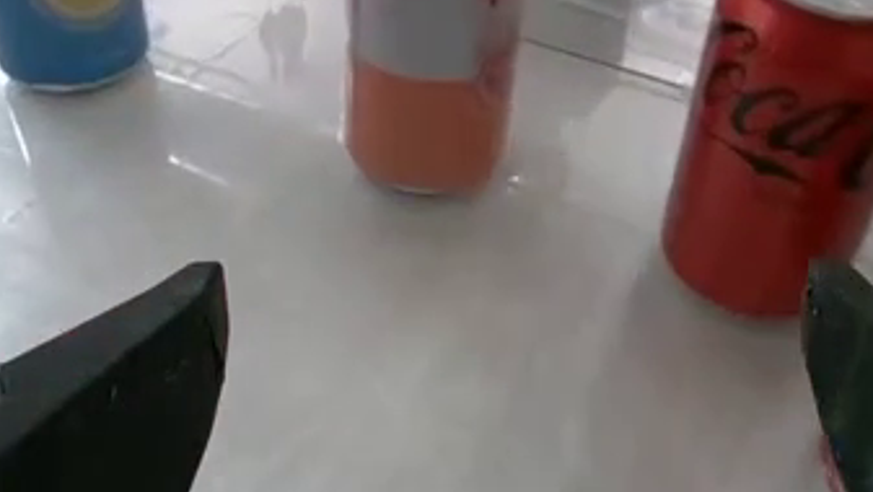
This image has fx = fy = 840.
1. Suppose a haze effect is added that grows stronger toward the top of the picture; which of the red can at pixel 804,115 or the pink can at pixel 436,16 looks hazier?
the pink can
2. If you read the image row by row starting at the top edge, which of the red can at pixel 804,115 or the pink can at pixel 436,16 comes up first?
the pink can
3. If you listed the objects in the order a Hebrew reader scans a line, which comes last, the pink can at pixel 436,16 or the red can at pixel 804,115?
the pink can
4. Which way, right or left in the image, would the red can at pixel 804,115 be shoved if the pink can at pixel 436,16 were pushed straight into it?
right
